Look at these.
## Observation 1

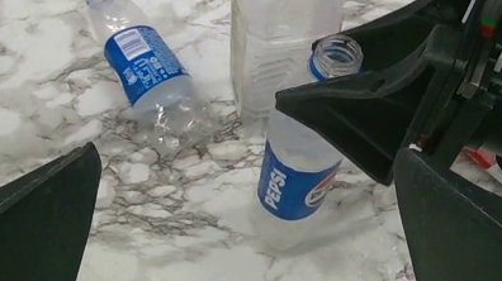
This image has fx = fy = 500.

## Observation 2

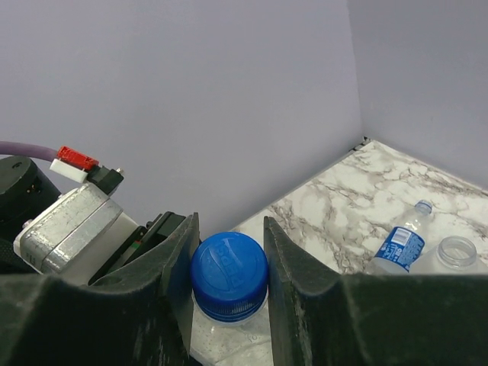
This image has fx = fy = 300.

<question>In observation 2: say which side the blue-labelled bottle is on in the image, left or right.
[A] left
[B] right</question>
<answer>B</answer>
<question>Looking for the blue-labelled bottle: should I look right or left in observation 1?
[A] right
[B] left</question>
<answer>B</answer>
